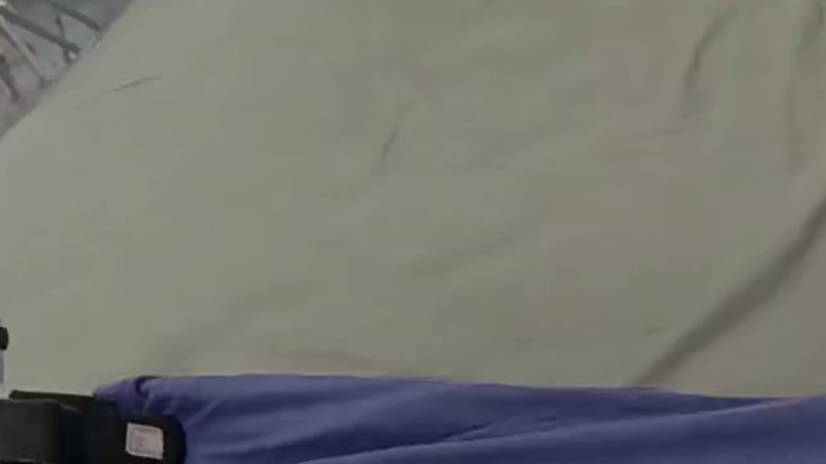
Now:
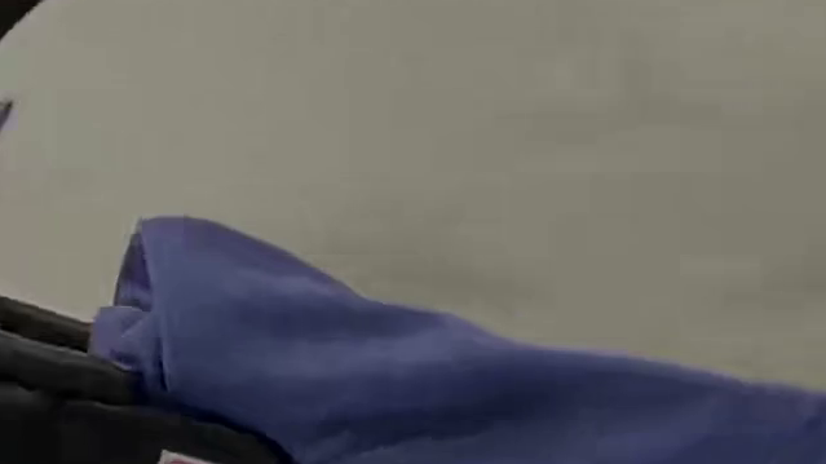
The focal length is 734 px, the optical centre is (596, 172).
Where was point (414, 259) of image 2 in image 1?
[258, 286]
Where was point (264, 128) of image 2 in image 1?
[169, 227]
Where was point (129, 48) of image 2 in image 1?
[68, 186]
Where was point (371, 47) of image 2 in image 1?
[233, 162]
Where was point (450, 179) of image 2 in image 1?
[279, 237]
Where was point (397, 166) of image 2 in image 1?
[249, 235]
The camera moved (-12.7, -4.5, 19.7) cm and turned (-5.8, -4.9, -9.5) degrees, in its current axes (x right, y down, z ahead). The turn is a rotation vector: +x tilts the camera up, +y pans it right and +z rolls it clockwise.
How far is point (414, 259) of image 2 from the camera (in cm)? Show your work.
Match in image 1: (258, 286)
Lens distortion: too large to triangulate
Estimated depth ~ 32.1 cm
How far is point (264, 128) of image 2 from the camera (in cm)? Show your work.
Match in image 1: (169, 227)
Lens distortion: too large to triangulate
Estimated depth ~ 42.9 cm
